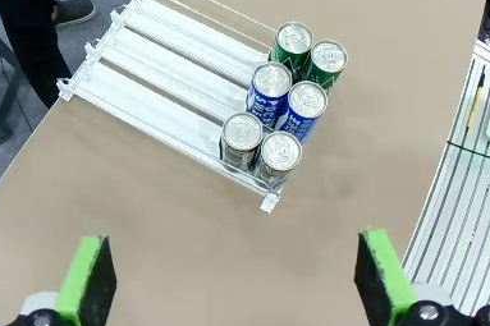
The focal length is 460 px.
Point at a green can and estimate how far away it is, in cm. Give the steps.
Location: (329, 56)
Endpoints: (310, 56), (341, 71)
Size in pixels = √((341 − 310)² + (71 − 56)²) = 34 px
Actual size ≈ 4.7 cm
Depth = focal length × actual size ÷ size in pixels = 460 × 4.7 ÷ 34 = 63.6 cm
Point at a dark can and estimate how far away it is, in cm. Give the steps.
Location: (241, 138)
Endpoints: (223, 134), (259, 146)
Size in pixels = √((259 − 223)² + (146 − 134)²) = 38 px
Actual size ≈ 4.8 cm
Depth = focal length × actual size ÷ size in pixels = 460 × 4.8 ÷ 38 = 58.1 cm
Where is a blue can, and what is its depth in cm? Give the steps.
Location: (269, 87)
Endpoints: (251, 86), (283, 99)
Size in pixels = √((283 − 251)² + (99 − 86)²) = 35 px
Actual size ≈ 4.4 cm
Depth = focal length × actual size ÷ size in pixels = 460 × 4.4 ÷ 35 = 57.8 cm
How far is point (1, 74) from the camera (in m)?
1.680
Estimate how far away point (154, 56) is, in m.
0.749
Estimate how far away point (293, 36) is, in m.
0.624
